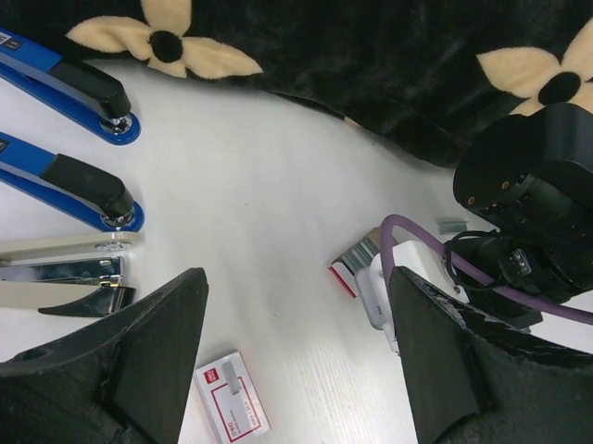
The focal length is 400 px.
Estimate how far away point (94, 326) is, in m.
0.089
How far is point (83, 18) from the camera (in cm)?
33.5
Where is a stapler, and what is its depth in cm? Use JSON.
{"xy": [63, 82], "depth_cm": 33.2}
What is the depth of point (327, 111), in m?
0.455
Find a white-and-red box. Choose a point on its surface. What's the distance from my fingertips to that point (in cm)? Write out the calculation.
Where the fingertips would meet: at (297, 273), depth ≈ 14.9 cm
White-and-red box: at (226, 388), depth ≈ 32.3 cm
Ahead = object depth - fingertip depth = 32.3 - 14.9 = 17.4 cm
Right of the fingertips ≈ -6.0 cm
Down from the fingertips ≈ 11.6 cm
Total distance = √(ahead² + right² + down²) = √(17.4² + (-6.0)² + 11.6²) = 21.8 cm
